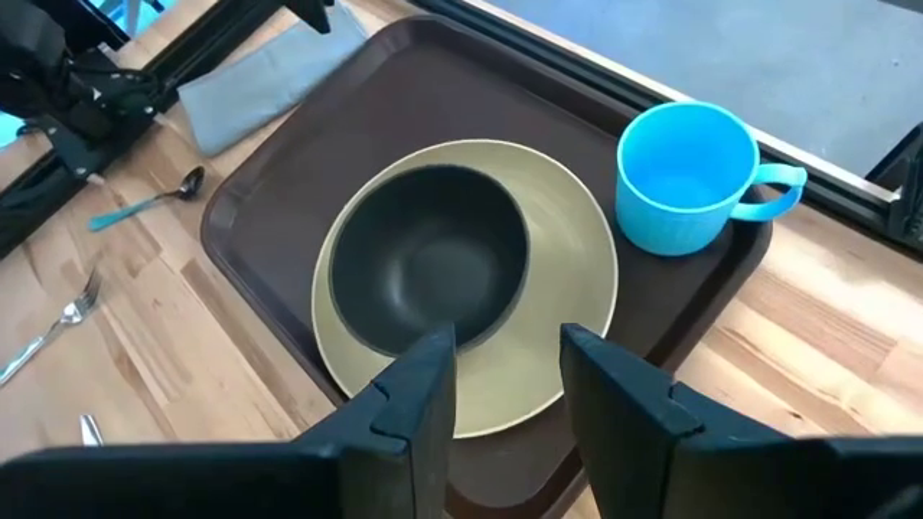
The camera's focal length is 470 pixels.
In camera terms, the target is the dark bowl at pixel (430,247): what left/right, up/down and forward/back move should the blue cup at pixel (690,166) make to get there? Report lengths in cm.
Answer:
20.3 cm left / 6.2 cm down / 3.3 cm forward
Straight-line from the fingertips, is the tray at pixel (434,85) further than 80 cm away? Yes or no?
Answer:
no
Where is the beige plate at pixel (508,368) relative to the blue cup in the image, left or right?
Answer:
left
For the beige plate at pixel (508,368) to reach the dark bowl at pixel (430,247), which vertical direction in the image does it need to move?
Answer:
up
